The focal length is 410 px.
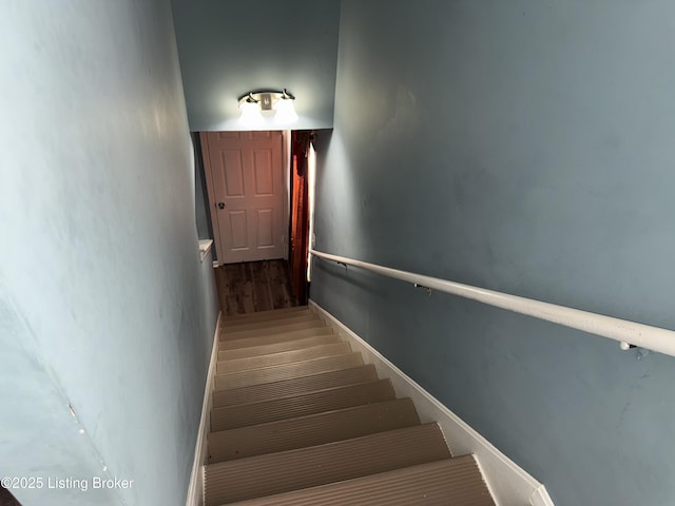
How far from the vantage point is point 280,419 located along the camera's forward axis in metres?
2.04

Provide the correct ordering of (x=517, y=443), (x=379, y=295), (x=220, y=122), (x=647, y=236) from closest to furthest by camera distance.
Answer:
(x=647, y=236)
(x=517, y=443)
(x=379, y=295)
(x=220, y=122)

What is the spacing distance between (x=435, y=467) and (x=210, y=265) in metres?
2.87

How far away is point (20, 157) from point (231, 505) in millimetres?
1259

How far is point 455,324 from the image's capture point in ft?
5.17

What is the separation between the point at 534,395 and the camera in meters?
1.21

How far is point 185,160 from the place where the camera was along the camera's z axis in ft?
7.95

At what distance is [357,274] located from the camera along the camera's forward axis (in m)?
2.72

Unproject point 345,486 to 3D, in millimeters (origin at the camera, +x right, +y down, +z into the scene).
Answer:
(27, 809, 1408)

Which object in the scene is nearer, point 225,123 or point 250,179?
point 225,123

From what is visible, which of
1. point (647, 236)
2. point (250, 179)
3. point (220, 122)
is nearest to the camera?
point (647, 236)

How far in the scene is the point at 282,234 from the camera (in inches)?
226

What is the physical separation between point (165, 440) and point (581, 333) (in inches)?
45.1

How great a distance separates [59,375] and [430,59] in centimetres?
152

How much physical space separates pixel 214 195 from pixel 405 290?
3.86 meters

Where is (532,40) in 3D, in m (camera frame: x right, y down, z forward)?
(0.50, -0.55, 1.05)

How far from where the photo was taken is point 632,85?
0.82 m

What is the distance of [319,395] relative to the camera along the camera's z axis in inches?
85.4

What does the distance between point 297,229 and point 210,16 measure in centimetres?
250

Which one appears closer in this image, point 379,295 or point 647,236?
point 647,236

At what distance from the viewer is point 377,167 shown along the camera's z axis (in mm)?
2184

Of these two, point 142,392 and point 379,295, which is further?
point 379,295

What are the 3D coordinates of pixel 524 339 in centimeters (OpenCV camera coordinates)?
(56, 26, 122)
